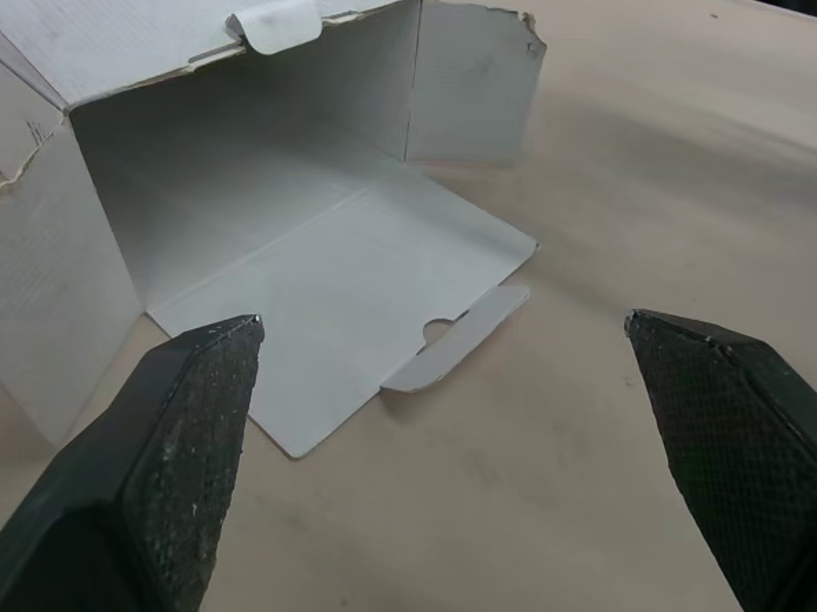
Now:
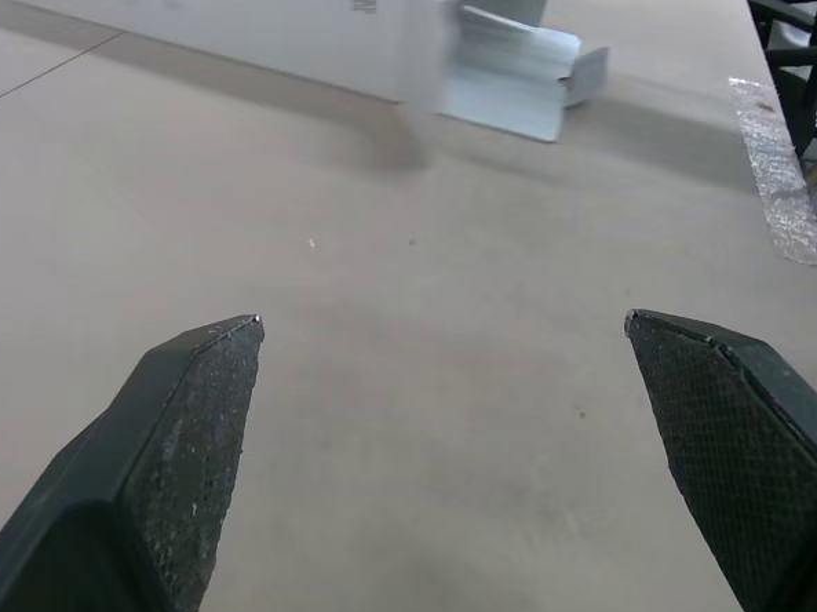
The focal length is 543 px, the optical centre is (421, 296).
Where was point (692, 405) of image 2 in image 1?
on the gripper
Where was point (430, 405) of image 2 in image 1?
[502, 349]
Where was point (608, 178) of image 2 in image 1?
[699, 204]
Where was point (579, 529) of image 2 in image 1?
[602, 459]
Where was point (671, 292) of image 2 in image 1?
[734, 307]
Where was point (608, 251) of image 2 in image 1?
[682, 264]
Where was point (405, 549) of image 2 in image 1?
[463, 438]
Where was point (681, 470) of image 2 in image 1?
on the gripper
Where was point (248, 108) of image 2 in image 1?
hidden
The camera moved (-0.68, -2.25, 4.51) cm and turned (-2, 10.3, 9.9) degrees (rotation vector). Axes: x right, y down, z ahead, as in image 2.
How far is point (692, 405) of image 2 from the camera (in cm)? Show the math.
Same point in image 1: it moves with the camera, so can't triangulate
Depth ≈ 8.1 cm
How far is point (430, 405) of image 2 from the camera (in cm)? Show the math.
Same point in image 1: (502, 349)
Lens distortion: small
Corrected for the turn = (502, 349) rotated by (2, -10.3, -9.9) degrees = (410, 323)
Disparity in y = 323 - 405 = -82 px
Pixels from centre = 323 - 296 = 27 px
Depth = (focal length × move down - pixels from centre × move ahead) / disparity = (543 × (-2.25) - 27 × 4.51) / (-82) = (-1221.75 - 121.77) / (-82) = -1343.52 / (-82) = 16.4 cm
